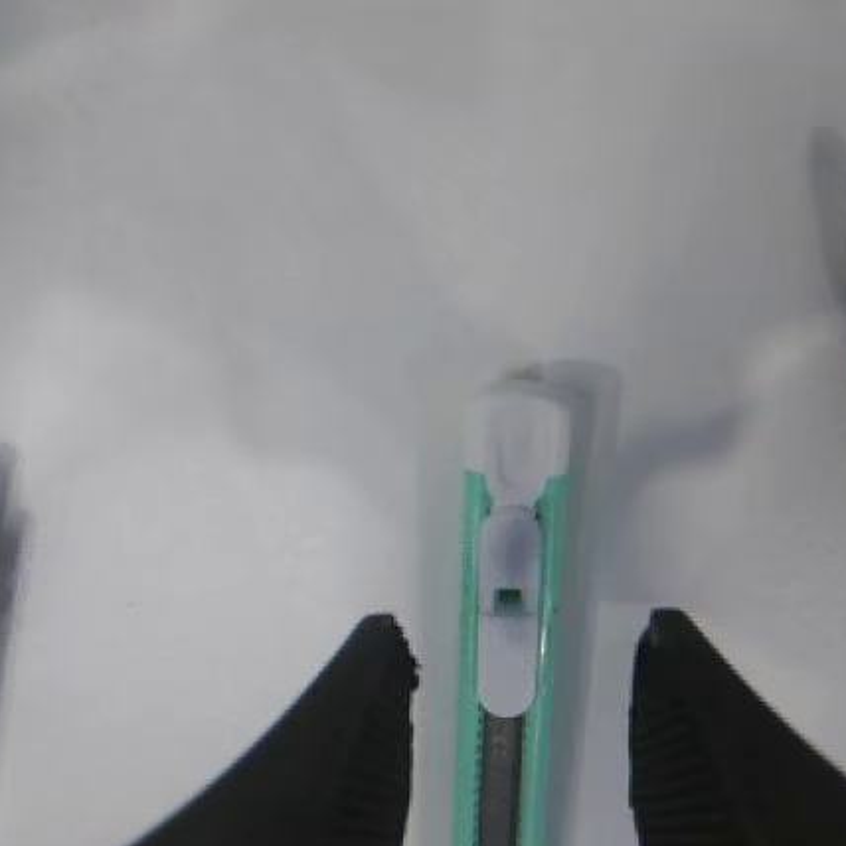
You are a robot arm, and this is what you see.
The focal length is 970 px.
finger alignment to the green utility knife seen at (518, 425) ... Right 1 mm, then up 13 mm
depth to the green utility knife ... 149 mm
